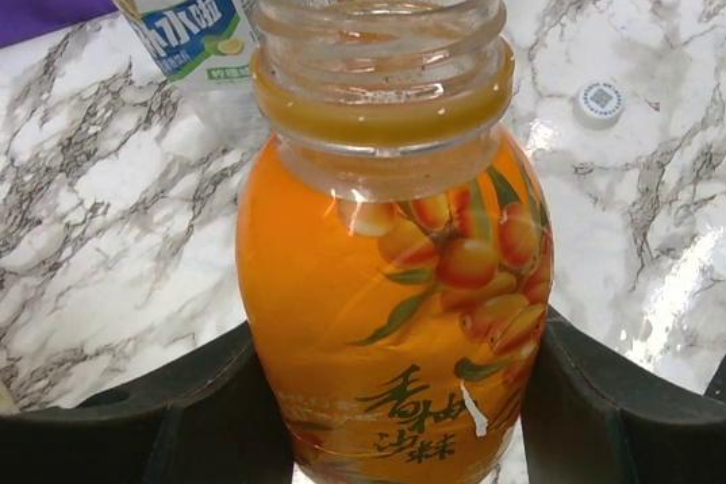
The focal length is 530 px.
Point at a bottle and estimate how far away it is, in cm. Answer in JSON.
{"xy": [395, 239], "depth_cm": 7.6}
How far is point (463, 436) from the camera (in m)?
0.104
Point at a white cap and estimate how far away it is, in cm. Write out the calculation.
Position in the image: (599, 104)
Edges: (587, 127), (609, 84)
Span in pixels = sqrt((609 - 587)^2 + (127 - 84)^2) = 48 px
Physical span ≈ 3.0 cm
Depth = focal length * physical span / span in pixels = 530 * 3.0 / 48 = 33.1 cm
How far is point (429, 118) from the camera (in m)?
0.070
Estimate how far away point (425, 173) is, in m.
0.074
